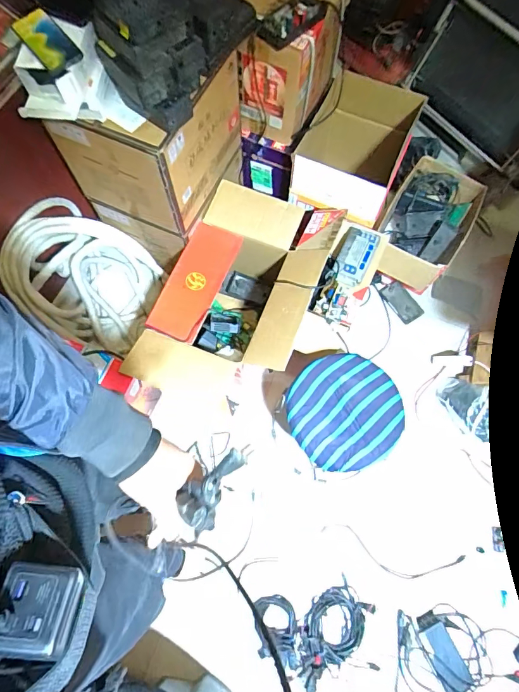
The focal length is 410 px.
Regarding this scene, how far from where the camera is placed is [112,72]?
859 millimetres

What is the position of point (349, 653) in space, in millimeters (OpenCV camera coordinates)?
(234, 803, 1068)

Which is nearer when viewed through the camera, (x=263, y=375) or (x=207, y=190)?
(x=207, y=190)

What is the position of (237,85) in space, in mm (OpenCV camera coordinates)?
(-61, -706, 1109)

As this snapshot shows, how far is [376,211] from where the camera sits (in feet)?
3.90

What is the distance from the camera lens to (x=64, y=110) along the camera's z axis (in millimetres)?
817

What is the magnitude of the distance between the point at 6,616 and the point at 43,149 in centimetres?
117.1

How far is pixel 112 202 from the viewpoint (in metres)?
1.15

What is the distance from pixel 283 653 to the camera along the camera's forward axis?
3.501 ft

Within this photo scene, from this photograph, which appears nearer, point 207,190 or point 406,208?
point 207,190

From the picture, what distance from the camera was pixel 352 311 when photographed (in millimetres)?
1131

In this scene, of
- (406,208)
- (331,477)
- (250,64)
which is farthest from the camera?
(406,208)

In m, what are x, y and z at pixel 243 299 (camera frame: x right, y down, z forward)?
(-0.056, -0.162, 1.420)

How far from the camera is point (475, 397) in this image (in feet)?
3.97

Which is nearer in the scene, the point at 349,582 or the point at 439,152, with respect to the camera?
the point at 349,582

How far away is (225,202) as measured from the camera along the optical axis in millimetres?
1241

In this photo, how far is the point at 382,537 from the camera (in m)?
1.17

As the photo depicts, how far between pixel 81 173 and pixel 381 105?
0.91 meters

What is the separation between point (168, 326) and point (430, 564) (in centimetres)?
99.3

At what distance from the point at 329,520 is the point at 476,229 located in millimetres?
1164

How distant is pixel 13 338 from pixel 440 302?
1355mm

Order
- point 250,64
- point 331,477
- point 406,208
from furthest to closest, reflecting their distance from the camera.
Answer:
point 406,208 > point 331,477 > point 250,64

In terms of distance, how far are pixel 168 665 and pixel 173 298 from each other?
969 mm
